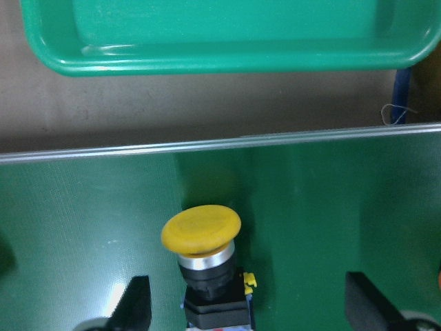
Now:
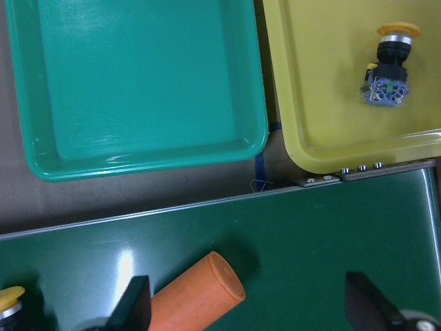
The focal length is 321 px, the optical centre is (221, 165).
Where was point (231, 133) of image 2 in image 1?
[369, 22]
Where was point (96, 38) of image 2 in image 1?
out of view
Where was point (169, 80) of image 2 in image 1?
out of view
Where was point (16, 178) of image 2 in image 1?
[10, 68]
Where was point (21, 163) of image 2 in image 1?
[16, 43]
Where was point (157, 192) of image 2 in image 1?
[233, 110]
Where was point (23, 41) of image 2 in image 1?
out of view
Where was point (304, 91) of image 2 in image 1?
out of view
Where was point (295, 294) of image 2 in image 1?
out of view
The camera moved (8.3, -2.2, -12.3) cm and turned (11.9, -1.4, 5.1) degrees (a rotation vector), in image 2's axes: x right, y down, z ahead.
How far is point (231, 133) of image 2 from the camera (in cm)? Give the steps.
Same point in image 1: (369, 22)
Lens distortion: small
With the camera's turn undone = (369, 22) rotated by (-11.9, 1.4, -5.1) degrees = (358, 83)
Disparity in x = 358 − 231 = 127 px
Pixels from centre = 358 − 221 = 137 px
Depth = (focal length × move right − pixels from centre × move ahead) / disparity = (321 × 8.3 − 137 × (-12.3)) / 127 = (2664.3 − (-1685.1)) / 127 = 4349.4 / 127 = 34.2 cm
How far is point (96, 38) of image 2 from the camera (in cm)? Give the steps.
Same point in image 1: out of view, so can't triangulate
Estimated depth ≈ 34.4 cm
